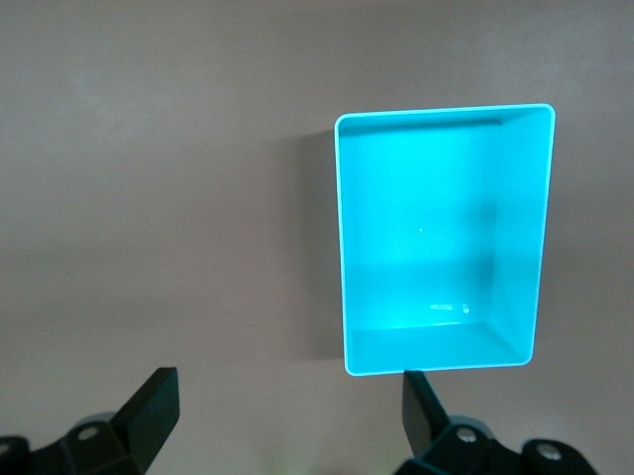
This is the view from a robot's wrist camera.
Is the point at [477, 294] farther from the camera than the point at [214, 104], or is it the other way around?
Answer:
the point at [477, 294]
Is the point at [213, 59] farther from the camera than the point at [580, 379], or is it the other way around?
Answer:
the point at [580, 379]
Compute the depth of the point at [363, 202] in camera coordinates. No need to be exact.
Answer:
approx. 473 mm
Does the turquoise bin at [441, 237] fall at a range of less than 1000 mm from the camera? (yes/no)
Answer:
yes
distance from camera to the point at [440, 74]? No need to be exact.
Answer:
approx. 441 mm
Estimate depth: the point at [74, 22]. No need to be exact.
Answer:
approx. 420 mm
